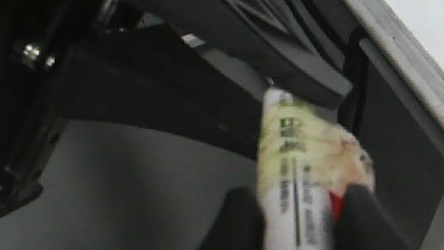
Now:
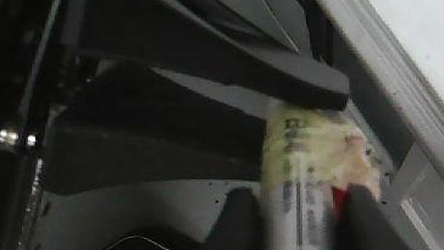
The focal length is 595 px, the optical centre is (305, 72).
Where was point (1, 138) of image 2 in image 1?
moved
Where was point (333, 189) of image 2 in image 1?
moved
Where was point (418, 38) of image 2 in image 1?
out of view
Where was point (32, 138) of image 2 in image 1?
moved
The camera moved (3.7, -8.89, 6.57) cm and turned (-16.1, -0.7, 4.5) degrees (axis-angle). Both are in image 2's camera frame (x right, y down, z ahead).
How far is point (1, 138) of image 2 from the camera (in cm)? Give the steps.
Match in image 1: it moved, so can't triangulate
Depth ≈ 14.3 cm
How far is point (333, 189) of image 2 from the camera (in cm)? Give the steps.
Match in image 1: it moved, so can't triangulate
Depth ≈ 11.6 cm
